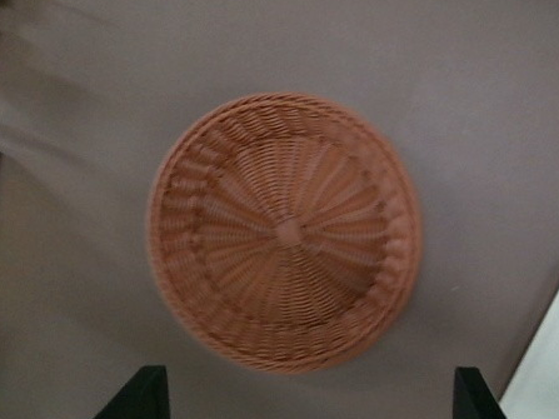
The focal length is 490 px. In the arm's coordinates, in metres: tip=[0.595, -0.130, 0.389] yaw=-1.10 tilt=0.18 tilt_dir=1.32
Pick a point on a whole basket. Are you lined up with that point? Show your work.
Whole basket: pixel (284, 232)
Where the gripper would land: (383, 249)
Error right in the picture ≈ -0.113 m
Error up in the picture ≈ 0.019 m
Picture right, in the arm's axes = (cos(yaw), sin(yaw)) = (cos(-1.10), sin(-1.10)) = (0.454, -0.891)
Picture up, in the arm's axes = (-sin(yaw), cos(yaw)) = (0.891, 0.454)
Move = error right × picture right + error up × picture up = -0.113 × (0.454, -0.891) + 0.019 × (0.891, 0.454) = (-0.034, 0.109) m
New position = tip + move = (0.595, -0.130) + (-0.034, 0.109) = (0.561, -0.021) m
Length of the move = √((-0.034)² + 0.109²) = 0.114 m
Lined up (within 0.02 m)? 0.114 ≥ 0.02, so no
